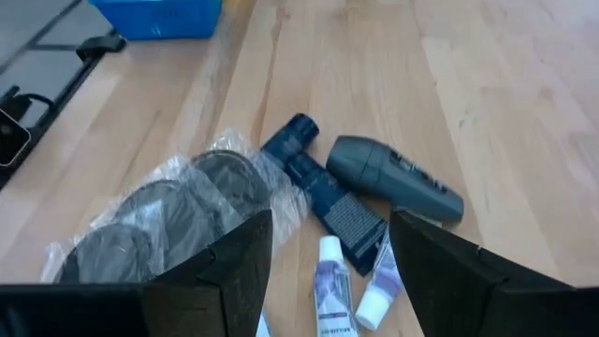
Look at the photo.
Estimate, in the real 3D scene, the distance from the spot at [358, 182] to the spot at [276, 148]. Give it in centimeters. Just the number.
Answer: 7.8
Depth reading at the spot at [276, 148] in centimeters? Just the number.
Answer: 26.4
How much distance lies between the spot at [180, 112] and the spot at [35, 210], point to point in centimeters? Just the number.
Answer: 15.4
Find the distance between the spot at [35, 210] and the camera. Give it in centimeters. Just the number.
Answer: 26.1
distance camera the spot at [358, 182]
Give it in centimeters. Just the number.
Answer: 23.2
I want to know how far the spot at [578, 169] is from the camera. Give it in centimeters. Just the number.
Answer: 26.4
Depth estimate for the spot at [374, 186], please. Give it in centimeters. Just the number.
Answer: 22.8
